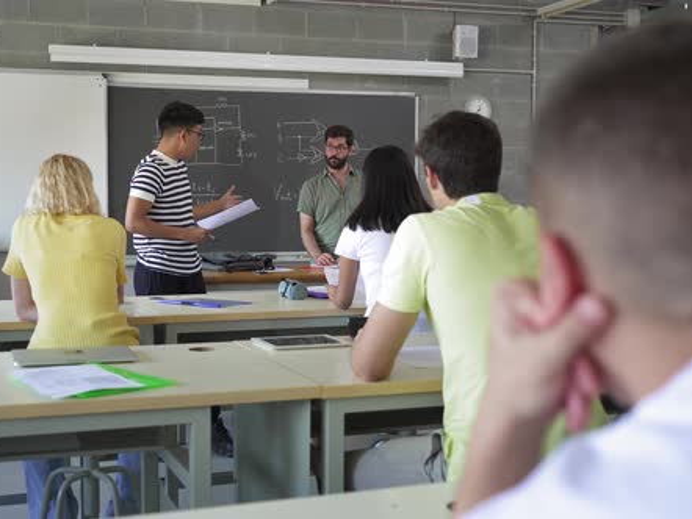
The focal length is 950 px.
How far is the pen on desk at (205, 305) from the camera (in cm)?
396.7
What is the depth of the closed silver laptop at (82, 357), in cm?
254.9
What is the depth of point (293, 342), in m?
2.861
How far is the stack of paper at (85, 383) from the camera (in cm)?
229.5
